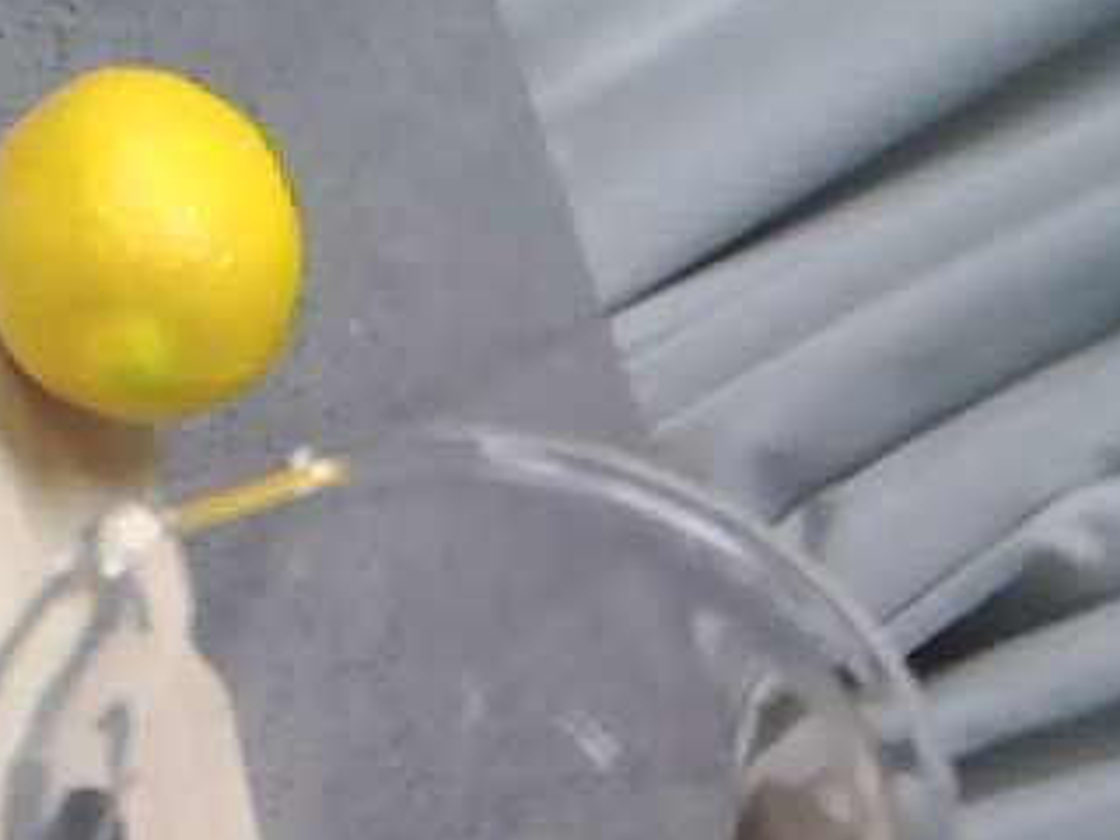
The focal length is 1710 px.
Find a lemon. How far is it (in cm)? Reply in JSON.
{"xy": [134, 215], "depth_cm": 32.2}
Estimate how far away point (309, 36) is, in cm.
58.2
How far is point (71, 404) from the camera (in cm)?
37.0
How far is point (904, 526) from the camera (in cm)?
61.4
